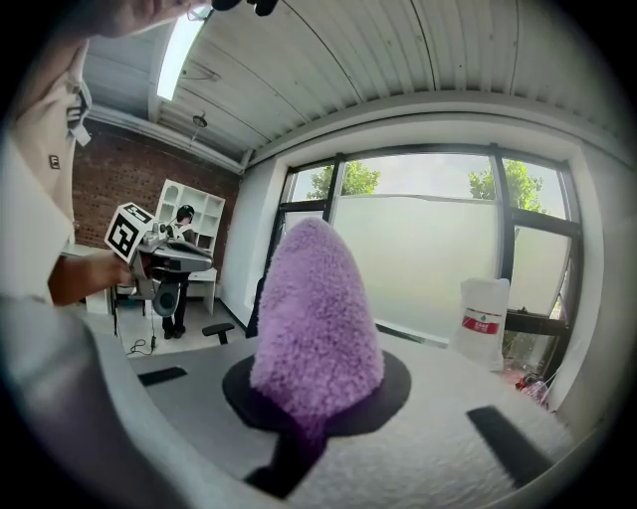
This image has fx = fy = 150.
more remote of the point at [239, 206] and the point at [252, 119]	The point at [239, 206]
est. distance the point at [239, 206] to the point at [336, 163]	1.95m
distance from camera to the point at [211, 182]	2.29m
d(the point at [284, 118], the point at [264, 227])	1.53m
the point at [264, 227] depth estimate	2.13m
farthest of the point at [336, 163] and the point at [301, 159]	The point at [301, 159]
